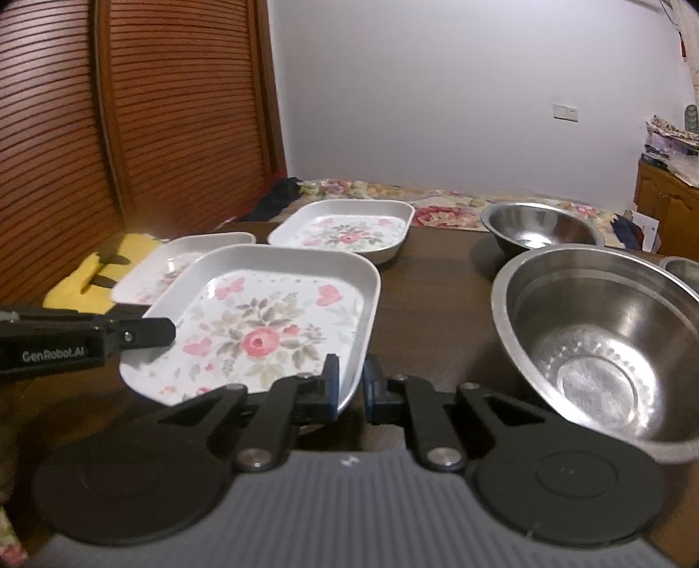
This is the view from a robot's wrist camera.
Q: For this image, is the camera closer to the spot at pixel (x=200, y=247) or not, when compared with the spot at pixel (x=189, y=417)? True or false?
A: false
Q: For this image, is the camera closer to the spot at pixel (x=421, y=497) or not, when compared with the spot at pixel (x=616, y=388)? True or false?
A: true
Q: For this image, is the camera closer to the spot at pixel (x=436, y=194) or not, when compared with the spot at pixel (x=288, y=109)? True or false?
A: true
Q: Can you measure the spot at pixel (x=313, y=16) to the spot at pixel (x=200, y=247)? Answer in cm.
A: 210.2 cm
